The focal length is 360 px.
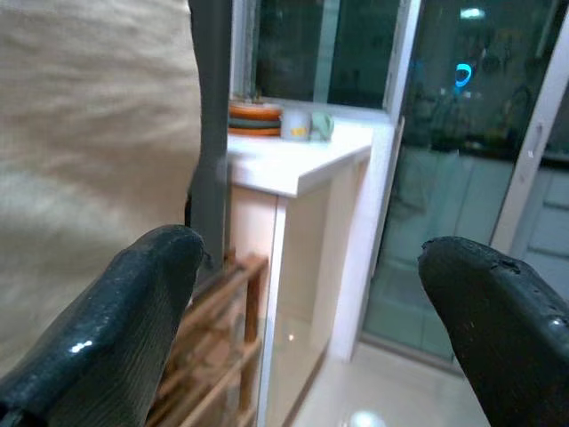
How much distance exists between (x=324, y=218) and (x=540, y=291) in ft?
2.534

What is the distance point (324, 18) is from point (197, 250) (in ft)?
3.765

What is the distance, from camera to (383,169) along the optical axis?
1012 millimetres

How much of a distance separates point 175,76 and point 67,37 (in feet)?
0.347

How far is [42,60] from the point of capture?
24.6 cm

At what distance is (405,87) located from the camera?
1.019 metres

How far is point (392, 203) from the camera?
3.892 feet

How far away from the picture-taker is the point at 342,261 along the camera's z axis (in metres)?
1.043

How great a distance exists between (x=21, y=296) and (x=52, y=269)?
0.027 m

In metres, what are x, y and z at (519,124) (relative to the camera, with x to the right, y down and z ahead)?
(0.656, -0.235, 0.994)

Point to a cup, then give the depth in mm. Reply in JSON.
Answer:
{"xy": [307, 124], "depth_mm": 942}

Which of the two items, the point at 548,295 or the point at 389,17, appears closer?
the point at 548,295

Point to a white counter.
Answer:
(293, 164)

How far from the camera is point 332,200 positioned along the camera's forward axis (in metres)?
0.864

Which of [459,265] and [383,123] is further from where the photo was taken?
[383,123]

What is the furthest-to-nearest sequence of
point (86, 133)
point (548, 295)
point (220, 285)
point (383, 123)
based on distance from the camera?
point (383, 123), point (220, 285), point (86, 133), point (548, 295)

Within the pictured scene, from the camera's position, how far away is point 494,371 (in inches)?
2.88

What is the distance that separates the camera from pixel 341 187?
90.7cm

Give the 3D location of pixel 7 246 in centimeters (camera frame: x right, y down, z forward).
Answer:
(-19.5, 2.7, 25.0)
